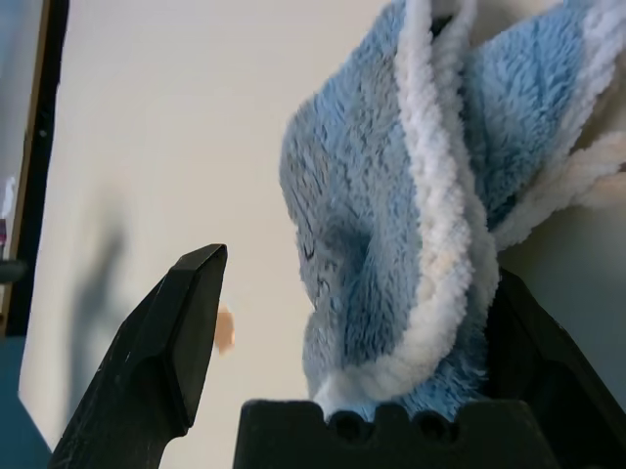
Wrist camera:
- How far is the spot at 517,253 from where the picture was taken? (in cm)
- About 12.2 cm from the camera.
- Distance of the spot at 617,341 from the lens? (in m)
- Looks like 0.099 m.
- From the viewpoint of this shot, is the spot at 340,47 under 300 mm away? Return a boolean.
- True
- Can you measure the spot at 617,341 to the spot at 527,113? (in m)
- Around 0.064 m, point to point.
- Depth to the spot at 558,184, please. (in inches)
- Close to 4.2 in.
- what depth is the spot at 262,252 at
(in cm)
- The camera is 21.2 cm from the spot at 262,252.
